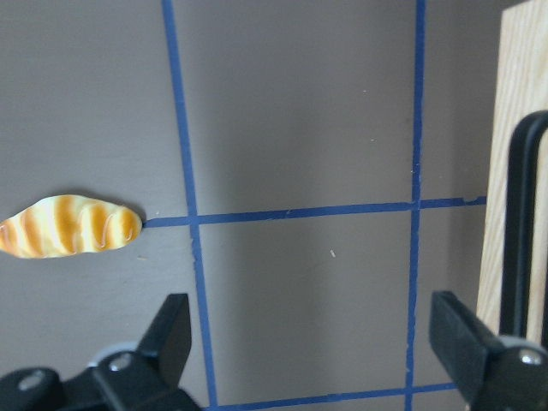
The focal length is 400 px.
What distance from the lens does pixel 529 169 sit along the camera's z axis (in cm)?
17.9

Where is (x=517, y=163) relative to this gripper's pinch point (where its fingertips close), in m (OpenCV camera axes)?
(0.097, -0.057, 0.024)

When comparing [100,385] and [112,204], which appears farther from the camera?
[112,204]

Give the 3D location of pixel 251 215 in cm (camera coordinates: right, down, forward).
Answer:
(-3.1, 1.2, 42.0)

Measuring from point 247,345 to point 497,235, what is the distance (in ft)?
0.97

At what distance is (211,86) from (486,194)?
1.023 ft

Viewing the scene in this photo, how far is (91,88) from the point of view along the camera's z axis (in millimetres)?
376

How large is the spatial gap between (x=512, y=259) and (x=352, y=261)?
0.829 feet

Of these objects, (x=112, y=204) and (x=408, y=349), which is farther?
(x=408, y=349)

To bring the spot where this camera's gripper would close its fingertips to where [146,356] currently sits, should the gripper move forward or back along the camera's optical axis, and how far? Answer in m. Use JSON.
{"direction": "back", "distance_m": 0.052}

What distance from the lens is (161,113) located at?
38.7 cm

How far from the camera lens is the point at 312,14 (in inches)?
14.83

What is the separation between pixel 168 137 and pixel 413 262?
295 millimetres

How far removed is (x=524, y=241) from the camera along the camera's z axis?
0.19 metres

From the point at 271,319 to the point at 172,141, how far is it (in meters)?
0.22

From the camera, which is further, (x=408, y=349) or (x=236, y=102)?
(x=408, y=349)

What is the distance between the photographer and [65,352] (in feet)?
1.45

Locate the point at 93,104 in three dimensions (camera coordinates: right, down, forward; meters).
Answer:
(-0.178, -0.095, 0.379)

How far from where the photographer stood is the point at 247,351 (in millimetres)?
459

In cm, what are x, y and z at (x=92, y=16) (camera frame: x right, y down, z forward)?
(-17.0, -17.0, 36.1)

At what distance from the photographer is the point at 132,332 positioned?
0.44m

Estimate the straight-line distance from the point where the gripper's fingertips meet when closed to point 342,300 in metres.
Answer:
0.31

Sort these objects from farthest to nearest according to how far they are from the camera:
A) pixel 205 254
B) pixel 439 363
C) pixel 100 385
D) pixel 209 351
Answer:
1. pixel 439 363
2. pixel 209 351
3. pixel 205 254
4. pixel 100 385

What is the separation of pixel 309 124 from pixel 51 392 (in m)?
0.34

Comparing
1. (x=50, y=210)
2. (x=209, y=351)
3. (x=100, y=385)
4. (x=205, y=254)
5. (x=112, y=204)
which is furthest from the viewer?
(x=209, y=351)

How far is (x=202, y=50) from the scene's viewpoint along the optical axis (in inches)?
14.80

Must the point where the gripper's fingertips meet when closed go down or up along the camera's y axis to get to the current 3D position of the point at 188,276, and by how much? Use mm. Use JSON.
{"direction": "down", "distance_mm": 39}
